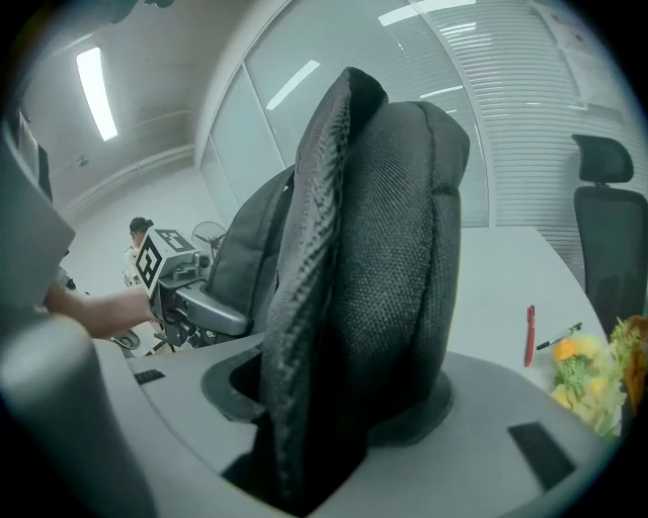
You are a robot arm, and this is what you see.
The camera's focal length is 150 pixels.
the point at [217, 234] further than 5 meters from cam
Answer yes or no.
No.
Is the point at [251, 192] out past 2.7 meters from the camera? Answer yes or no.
No.
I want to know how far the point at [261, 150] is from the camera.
1.02 meters.
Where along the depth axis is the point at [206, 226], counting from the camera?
2.13 meters.
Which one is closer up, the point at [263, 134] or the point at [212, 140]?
The point at [263, 134].
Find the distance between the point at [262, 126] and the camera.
0.89 meters.
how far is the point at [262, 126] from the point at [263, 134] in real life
0.06 meters.
